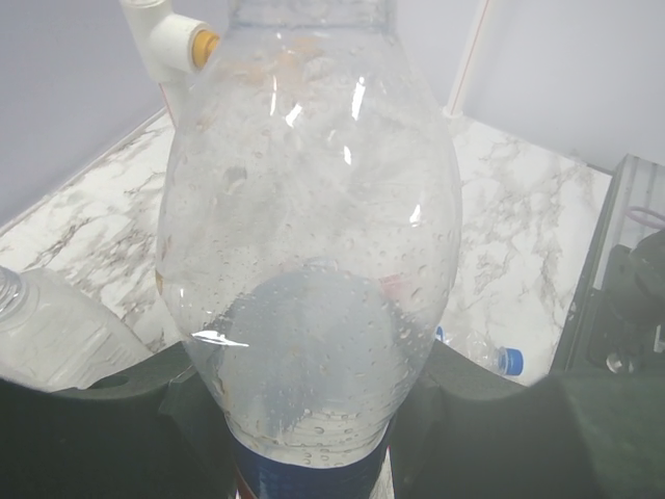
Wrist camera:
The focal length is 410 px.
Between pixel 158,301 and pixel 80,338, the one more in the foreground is pixel 80,338.
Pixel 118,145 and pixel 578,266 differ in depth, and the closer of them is pixel 578,266.
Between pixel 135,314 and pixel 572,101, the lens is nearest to pixel 135,314.
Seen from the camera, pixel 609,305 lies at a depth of 52.3 centimeters.
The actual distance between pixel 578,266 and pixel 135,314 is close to 59.7 centimeters.
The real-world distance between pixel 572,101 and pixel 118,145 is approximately 75.4 centimeters.
